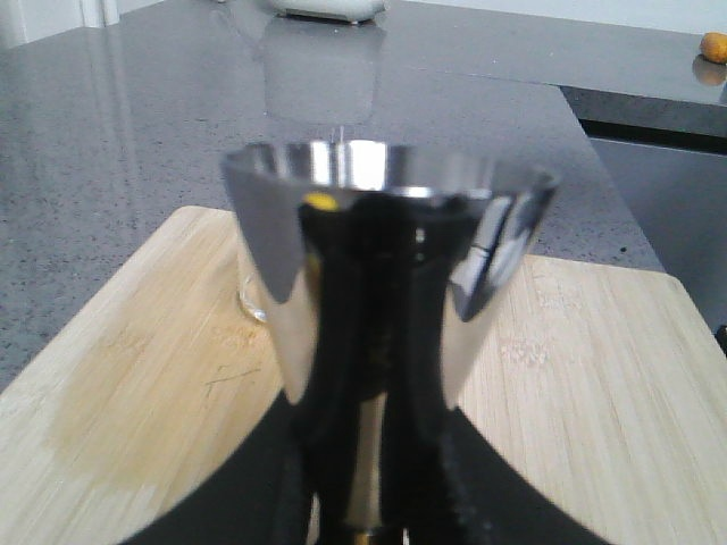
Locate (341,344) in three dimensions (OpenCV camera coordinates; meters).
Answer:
(-0.003, 0.012, 0.071)

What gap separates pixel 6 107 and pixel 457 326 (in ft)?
1.640

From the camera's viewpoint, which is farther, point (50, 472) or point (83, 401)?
point (83, 401)

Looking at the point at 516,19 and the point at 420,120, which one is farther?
the point at 516,19

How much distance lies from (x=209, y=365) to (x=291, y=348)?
0.153 metres

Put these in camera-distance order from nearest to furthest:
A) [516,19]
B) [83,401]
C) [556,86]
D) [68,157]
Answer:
[83,401], [68,157], [556,86], [516,19]

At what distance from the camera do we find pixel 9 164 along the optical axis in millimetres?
392

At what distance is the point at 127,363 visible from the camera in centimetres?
21.5

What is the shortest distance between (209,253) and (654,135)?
0.668 m

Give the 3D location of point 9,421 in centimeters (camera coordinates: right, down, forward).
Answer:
(-11.8, 5.7, 18.8)

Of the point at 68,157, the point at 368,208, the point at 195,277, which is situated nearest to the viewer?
the point at 368,208

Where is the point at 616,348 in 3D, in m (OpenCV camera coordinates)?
(0.111, 0.043, 0.247)

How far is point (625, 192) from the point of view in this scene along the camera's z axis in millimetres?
786

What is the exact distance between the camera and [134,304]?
24.5 cm

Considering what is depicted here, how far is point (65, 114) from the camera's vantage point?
1.579 ft

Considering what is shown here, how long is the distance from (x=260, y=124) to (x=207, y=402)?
1.140 ft

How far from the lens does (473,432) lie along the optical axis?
0.283 feet

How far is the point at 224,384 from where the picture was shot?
0.211 meters

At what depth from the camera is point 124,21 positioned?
2.676ft

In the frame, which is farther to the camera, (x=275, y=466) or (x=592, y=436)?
(x=592, y=436)

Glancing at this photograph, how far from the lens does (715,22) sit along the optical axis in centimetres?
118.9

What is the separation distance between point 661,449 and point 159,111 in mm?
465

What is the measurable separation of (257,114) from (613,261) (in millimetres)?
339
